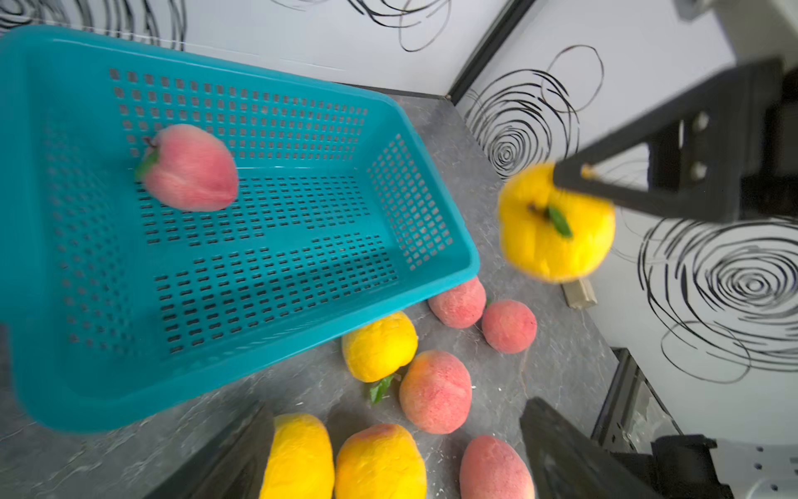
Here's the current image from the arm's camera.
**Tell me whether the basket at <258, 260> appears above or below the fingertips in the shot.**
above

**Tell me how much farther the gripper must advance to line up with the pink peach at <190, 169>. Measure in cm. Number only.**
19

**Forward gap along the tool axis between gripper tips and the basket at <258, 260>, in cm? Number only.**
20

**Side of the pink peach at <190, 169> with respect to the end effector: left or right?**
left

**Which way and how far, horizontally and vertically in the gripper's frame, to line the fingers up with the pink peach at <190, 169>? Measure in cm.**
left by 18 and up by 4

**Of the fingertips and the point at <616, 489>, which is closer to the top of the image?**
the fingertips

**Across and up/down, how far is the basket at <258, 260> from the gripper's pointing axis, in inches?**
left by 6 and down by 2

